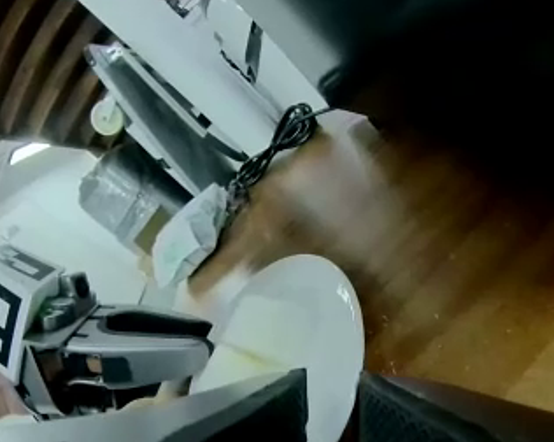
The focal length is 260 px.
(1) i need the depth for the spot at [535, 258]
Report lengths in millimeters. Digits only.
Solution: 75
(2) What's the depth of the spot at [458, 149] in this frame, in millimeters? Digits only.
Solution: 150
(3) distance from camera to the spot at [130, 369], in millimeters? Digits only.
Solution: 161
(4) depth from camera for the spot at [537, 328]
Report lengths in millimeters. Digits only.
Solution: 60
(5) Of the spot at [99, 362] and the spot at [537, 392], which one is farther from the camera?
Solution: spot at [99, 362]
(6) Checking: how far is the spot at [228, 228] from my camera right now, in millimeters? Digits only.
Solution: 406
